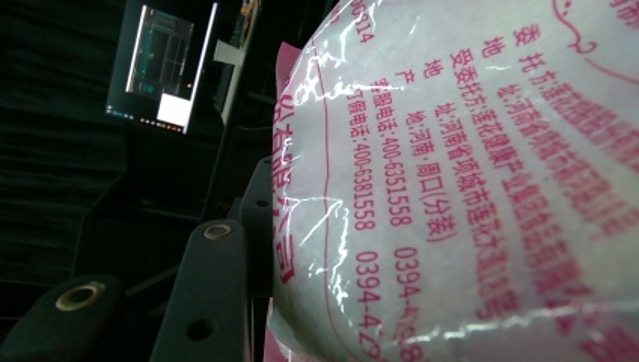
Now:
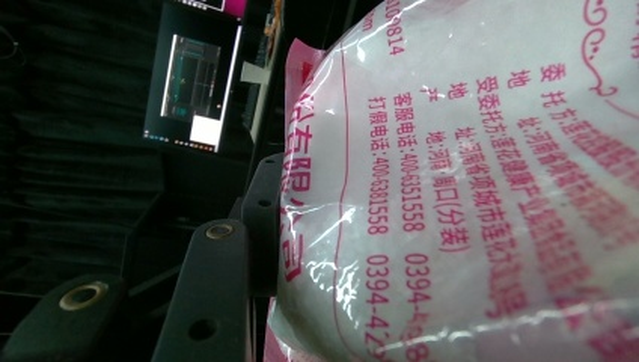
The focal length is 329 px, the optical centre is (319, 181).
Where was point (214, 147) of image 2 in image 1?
[183, 128]
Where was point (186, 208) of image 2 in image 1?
[150, 191]
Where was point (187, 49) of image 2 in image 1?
[157, 22]
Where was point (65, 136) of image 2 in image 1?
[15, 106]
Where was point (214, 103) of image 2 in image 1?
[185, 82]
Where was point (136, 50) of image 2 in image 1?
[100, 19]
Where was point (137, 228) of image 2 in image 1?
[96, 209]
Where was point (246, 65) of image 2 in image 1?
[220, 44]
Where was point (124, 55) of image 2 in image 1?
[86, 23]
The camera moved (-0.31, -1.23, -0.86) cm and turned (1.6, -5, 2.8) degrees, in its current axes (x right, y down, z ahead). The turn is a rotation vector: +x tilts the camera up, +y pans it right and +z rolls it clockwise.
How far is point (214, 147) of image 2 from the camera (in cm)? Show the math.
In image 1: (183, 128)
Lens distortion: small
Without the rotation = (183, 128) rotated by (-1.6, 5, -2.8) degrees = (214, 145)
Disparity in y = 145 - 147 = -2 px, too small to triangulate
Estimated depth ≈ 176.4 cm
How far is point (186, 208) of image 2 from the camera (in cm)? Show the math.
In image 1: (150, 191)
Lens distortion: small
Without the rotation = (150, 191) rotated by (-1.6, 5, -2.8) degrees = (185, 207)
Disparity in x = 185 - 186 = -1 px, too small to triangulate
Estimated depth ≈ 199.3 cm
